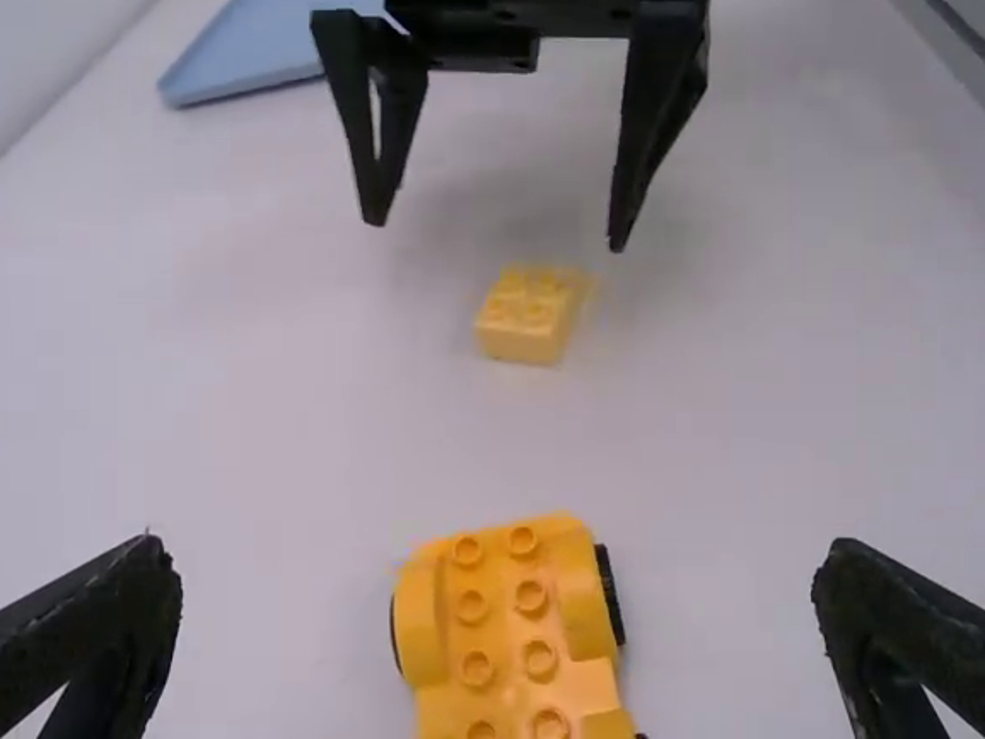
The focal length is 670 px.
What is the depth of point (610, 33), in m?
0.239
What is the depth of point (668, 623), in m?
0.187
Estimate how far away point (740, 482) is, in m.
0.210
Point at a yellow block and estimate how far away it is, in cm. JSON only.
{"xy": [531, 308], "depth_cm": 25.1}
